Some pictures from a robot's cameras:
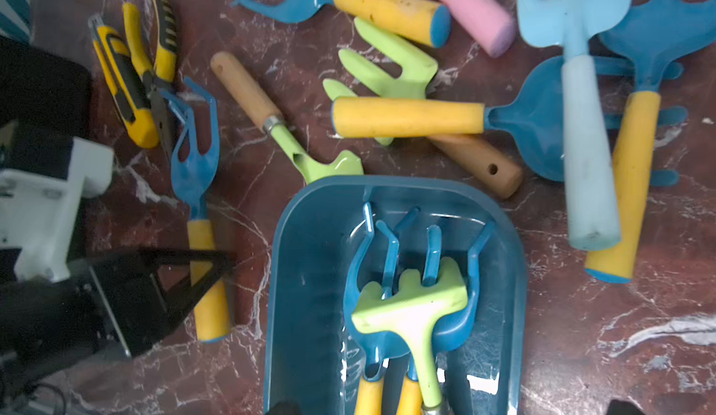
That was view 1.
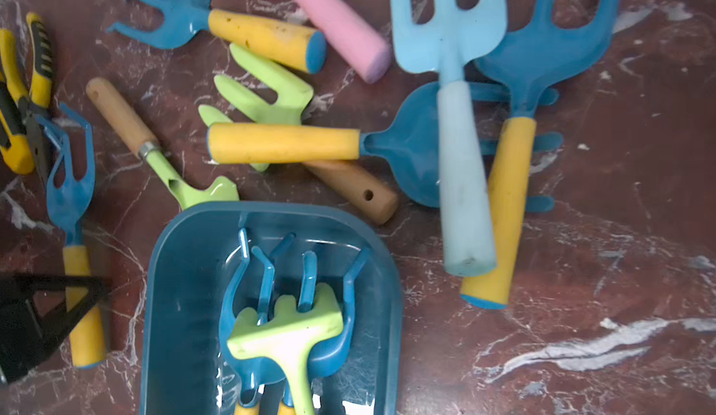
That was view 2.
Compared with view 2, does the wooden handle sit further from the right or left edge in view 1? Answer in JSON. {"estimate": "left"}
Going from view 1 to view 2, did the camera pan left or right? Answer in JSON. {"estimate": "right"}
